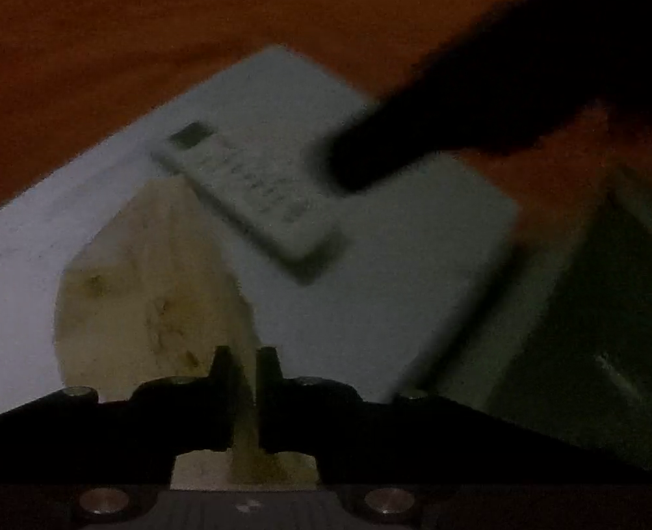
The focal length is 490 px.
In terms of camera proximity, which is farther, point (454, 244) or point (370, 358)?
point (454, 244)

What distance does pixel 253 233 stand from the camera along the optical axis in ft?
0.944

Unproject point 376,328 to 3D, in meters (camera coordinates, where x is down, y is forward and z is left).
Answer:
(0.036, 0.277, -0.029)

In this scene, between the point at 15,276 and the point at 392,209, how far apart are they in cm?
24.4

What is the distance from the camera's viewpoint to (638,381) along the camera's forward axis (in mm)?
329

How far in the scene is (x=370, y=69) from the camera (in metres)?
0.453

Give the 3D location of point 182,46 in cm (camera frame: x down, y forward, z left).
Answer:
(-21.5, 43.0, 13.6)

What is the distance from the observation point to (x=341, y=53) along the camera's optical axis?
1.506ft

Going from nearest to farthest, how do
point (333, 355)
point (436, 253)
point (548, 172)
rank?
point (333, 355) < point (436, 253) < point (548, 172)

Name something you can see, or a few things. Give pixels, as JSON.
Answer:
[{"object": "beige pouch", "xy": [148, 305]}]

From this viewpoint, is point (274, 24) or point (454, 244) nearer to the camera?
point (454, 244)

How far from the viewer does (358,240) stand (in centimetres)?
30.5

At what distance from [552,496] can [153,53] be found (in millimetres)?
472

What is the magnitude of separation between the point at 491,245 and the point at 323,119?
0.500 ft

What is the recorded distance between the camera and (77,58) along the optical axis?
1.320 feet

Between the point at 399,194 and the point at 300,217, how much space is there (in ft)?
0.271

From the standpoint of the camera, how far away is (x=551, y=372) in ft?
1.047

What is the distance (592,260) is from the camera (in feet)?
1.005
